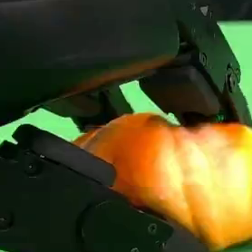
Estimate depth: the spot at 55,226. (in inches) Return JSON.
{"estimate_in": 3}
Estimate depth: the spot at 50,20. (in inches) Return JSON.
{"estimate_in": 3}
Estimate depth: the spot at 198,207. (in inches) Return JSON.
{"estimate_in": 5}
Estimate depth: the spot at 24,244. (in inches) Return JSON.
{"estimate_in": 3}
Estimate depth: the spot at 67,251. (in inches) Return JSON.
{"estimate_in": 3}
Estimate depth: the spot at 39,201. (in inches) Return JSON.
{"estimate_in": 3}
